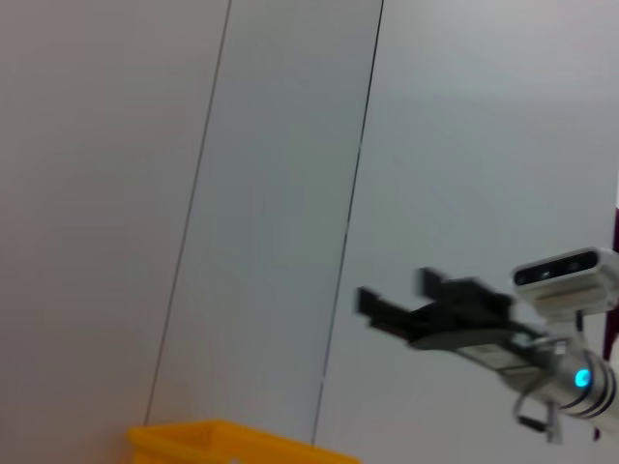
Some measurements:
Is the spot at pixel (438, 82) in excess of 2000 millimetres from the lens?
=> no
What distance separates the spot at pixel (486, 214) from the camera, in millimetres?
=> roughly 909 millimetres
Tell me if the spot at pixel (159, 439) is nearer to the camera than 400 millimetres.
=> no
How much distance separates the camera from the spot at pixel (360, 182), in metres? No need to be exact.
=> roughly 1.00 metres
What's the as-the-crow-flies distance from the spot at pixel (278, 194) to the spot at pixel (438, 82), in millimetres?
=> roughly 374 millimetres
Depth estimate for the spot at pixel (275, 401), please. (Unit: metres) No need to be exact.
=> roughly 0.84 metres
